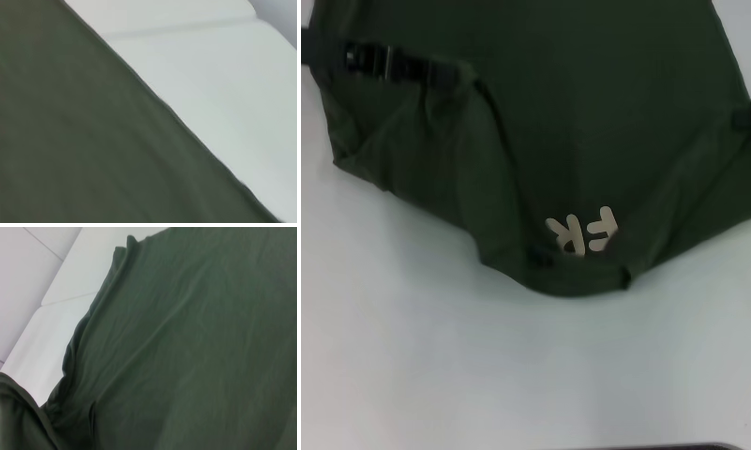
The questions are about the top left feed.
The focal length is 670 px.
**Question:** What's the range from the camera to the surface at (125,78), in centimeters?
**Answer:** approximately 53.6 cm

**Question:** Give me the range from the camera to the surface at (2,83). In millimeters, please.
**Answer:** approximately 464 mm

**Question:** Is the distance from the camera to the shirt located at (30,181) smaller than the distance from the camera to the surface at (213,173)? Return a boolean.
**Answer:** true

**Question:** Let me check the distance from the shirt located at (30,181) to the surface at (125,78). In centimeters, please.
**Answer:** approximately 14.8 cm

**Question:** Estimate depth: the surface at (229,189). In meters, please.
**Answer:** approximately 0.509 m

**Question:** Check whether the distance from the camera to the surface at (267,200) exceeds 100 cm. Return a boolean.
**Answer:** false

